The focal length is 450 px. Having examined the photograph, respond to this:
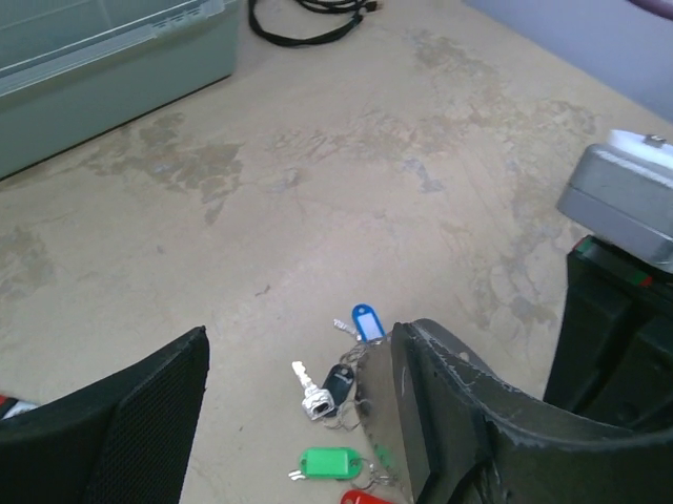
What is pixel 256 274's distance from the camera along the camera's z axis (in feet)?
1.436

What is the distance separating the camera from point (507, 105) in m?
0.610

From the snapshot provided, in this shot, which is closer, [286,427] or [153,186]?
[286,427]

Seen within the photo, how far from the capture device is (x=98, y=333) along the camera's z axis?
0.392m

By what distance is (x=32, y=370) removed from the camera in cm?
37.0

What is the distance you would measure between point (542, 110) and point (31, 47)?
1.934 feet

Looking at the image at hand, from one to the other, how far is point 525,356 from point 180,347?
1.256ft

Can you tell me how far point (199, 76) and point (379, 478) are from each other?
1.579ft

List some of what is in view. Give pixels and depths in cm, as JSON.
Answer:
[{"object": "black key", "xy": [338, 380], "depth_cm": 38.8}]

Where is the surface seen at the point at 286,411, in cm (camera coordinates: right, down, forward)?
(-4.2, 13.2, 37.3)

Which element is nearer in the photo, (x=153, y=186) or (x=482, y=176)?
(x=153, y=186)

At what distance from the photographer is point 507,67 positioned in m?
0.657

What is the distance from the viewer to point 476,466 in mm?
71

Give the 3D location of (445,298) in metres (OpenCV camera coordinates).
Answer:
(0.106, 0.046, 0.444)

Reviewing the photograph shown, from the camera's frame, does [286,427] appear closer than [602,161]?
No

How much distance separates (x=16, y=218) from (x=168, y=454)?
452 millimetres

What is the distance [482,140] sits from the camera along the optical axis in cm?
57.0

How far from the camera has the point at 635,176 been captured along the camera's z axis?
5.04 inches
